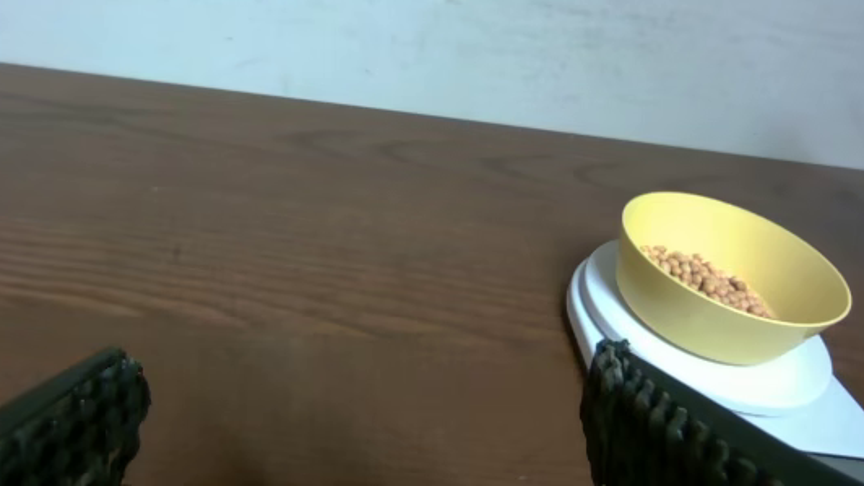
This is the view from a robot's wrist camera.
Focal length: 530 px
Check whether the pale yellow bowl at <687, 223> sits less than 16 cm away from the jaw tips. -> No
Which way should the end effector shift to line up with the white scale at <785, 394>, left or right? -> Right
In the direction the fingers point, how far is the white scale at <785, 394> ahead of the jaws? Round it. -> 13 cm
